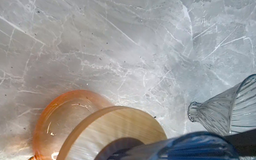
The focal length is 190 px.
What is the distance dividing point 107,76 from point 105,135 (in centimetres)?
12.5

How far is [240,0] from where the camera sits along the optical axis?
425mm

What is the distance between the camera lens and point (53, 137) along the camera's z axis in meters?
0.19

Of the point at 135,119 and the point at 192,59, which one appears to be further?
the point at 192,59

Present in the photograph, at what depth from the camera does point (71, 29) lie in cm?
21.4

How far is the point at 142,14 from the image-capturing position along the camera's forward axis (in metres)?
0.28

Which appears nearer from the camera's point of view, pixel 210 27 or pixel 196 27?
pixel 196 27

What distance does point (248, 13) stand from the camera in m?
0.44

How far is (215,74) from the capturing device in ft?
1.25

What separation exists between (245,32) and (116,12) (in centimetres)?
30.3

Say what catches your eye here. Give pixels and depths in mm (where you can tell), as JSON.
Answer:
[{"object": "amber glass mug", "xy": [59, 121]}, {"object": "wooden collar", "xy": [89, 140], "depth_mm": 116}]

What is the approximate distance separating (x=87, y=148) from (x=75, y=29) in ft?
0.47

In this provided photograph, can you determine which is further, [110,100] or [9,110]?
[110,100]

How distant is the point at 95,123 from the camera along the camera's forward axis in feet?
0.39

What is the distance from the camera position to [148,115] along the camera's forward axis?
0.481 feet

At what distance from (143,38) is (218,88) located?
0.636ft

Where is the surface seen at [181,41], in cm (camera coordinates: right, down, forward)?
(7.8, -5.3, 32.6)

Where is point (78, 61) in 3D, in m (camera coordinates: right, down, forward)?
(-0.059, -0.020, 0.218)
